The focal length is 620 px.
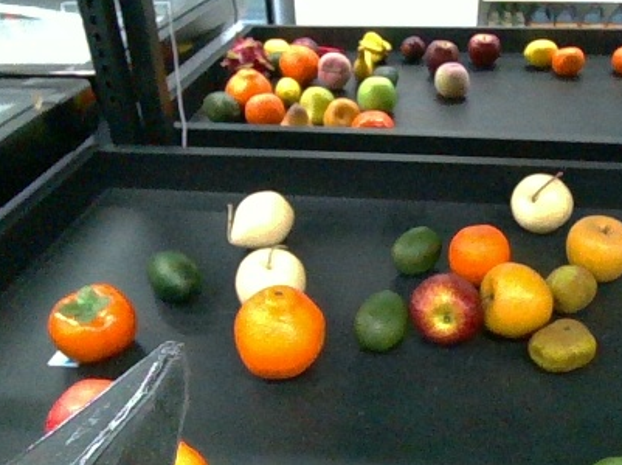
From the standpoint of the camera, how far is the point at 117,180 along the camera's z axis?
108.6 cm

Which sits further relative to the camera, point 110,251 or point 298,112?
point 298,112

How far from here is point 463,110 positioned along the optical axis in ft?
4.188

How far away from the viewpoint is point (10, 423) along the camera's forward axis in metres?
0.657

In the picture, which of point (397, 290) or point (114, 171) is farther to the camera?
point (114, 171)

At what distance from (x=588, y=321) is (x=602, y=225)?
0.133m

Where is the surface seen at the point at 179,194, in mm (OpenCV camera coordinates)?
(-215, -63, 1053)

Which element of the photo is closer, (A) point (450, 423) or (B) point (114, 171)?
(A) point (450, 423)

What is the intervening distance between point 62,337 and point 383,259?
15.89 inches

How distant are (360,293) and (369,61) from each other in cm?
84.0

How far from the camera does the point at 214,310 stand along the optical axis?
0.783 meters

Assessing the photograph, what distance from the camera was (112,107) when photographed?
3.466 feet

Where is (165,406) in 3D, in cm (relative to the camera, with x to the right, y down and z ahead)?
(-2.1, 2.6, 9.4)

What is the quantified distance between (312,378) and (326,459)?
10.4 cm

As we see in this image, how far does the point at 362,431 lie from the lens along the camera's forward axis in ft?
1.978

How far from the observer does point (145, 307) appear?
80.1 centimetres

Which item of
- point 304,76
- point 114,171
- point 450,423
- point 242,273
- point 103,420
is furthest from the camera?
point 304,76

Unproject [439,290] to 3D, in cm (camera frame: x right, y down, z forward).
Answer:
(14.4, 6.5, 68.1)

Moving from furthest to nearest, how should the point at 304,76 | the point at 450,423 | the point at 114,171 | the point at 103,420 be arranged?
the point at 304,76 > the point at 114,171 > the point at 450,423 > the point at 103,420

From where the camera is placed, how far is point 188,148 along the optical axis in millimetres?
1053

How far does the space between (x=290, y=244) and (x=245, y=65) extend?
0.696m

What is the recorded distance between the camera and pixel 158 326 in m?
0.766

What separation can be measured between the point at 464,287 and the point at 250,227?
32.6 centimetres
